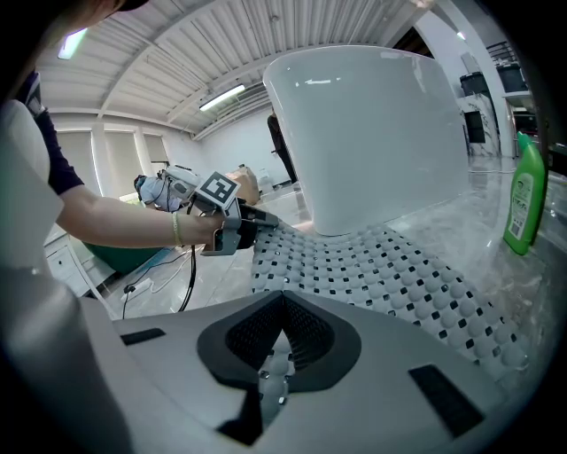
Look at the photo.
**Depth reading at point (232, 292) in m? A rough figure will do.**
0.3

**Depth reading at point (329, 226) in m? A rough figure will do.**
0.4

**Depth reading at point (260, 134) in m? A rough figure will do.**
3.7

**Depth reading at point (390, 214) in m? A rough figure will do.**
0.4

**Depth reading at point (277, 173) in m? A rough figure will do.**
4.1

**Depth reading at point (225, 142) in m? A rough figure will do.**
3.8

**Find the depth of point (250, 161). I need it in m. A rough figure will do.**
4.0

